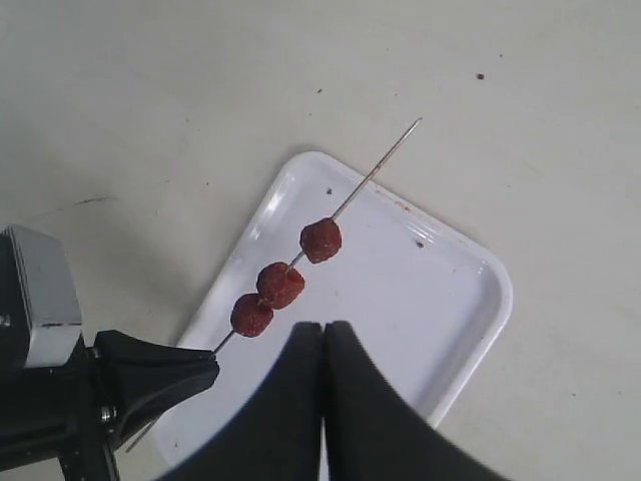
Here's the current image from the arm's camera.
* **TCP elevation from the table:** 19.8 cm
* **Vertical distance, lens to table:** 30.6 cm
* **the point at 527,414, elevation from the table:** 0.0 cm
